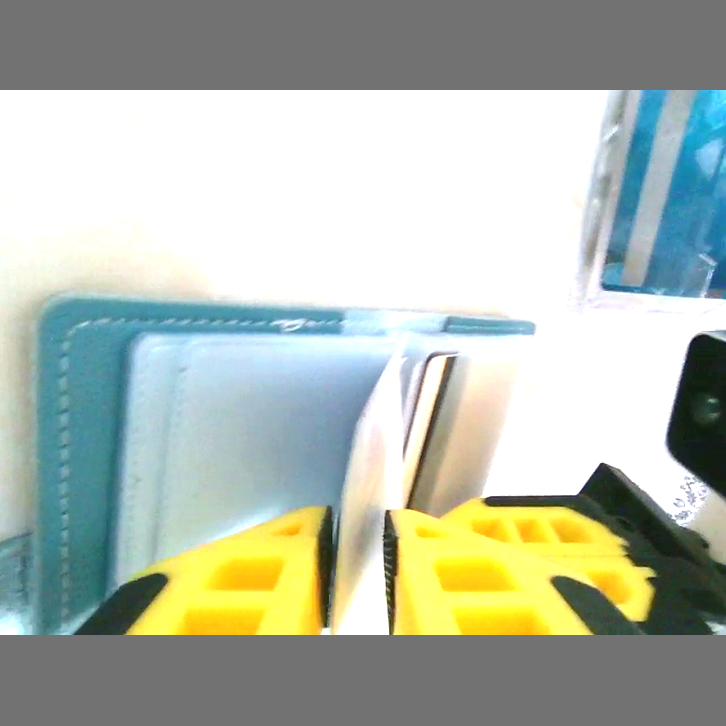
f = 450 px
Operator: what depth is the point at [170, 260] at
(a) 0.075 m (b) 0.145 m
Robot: a
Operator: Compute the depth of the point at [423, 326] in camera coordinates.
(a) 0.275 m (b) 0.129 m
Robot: b
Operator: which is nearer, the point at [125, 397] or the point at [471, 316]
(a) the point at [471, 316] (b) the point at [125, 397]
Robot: b
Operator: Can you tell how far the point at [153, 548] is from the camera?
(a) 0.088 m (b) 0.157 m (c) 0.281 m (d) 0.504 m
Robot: a
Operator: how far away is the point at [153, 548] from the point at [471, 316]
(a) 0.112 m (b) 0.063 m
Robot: a
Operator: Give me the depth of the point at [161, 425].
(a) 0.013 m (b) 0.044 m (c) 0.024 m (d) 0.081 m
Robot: d
